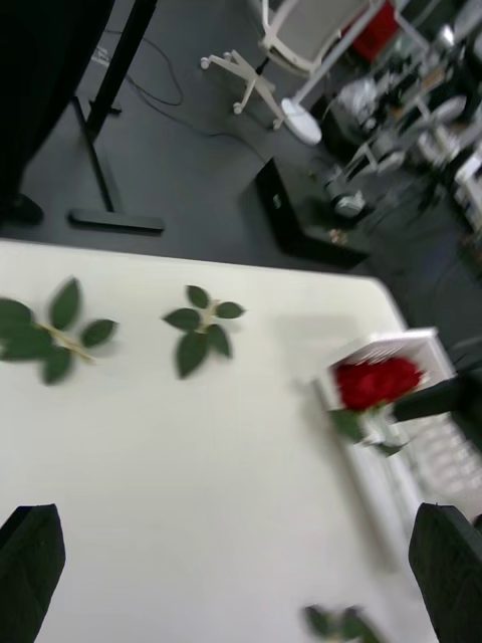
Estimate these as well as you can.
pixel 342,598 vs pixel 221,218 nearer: pixel 342,598
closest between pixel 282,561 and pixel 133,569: pixel 133,569
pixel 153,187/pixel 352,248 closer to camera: pixel 153,187
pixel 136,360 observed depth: 48.1 centimeters
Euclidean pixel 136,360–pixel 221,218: 171.7 centimeters
